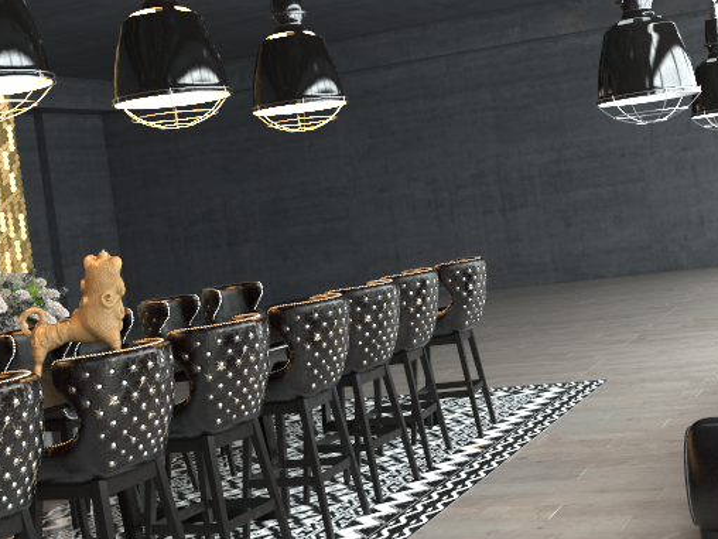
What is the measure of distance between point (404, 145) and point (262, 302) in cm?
377

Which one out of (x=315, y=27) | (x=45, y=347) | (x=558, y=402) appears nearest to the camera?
(x=45, y=347)

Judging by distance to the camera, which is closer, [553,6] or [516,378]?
[516,378]

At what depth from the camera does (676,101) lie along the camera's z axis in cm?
1852

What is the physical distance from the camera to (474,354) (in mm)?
8042

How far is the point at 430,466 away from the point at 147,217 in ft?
53.0

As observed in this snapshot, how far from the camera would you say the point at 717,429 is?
3.27 m

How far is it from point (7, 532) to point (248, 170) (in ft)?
58.2

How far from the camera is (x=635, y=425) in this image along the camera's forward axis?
7414 mm

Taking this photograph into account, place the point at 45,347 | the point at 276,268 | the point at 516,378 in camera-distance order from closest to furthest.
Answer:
the point at 45,347 < the point at 516,378 < the point at 276,268

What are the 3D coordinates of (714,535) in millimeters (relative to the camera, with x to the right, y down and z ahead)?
(964, 721, 3361)

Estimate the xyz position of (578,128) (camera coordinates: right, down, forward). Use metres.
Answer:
(3.41, -2.19, 19.17)

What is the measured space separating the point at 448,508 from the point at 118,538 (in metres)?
1.69

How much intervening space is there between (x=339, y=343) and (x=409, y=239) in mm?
14738

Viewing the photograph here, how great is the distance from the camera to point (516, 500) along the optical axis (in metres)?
6.02

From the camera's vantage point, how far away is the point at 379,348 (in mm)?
6421

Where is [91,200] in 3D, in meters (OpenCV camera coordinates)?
(-4.63, -1.21, 22.19)

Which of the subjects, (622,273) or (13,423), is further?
(622,273)

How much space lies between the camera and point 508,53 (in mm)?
19535

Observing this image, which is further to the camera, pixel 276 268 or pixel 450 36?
pixel 276 268

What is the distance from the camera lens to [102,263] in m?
5.80

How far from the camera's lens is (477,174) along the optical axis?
1993 cm

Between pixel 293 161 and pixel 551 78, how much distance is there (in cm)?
469
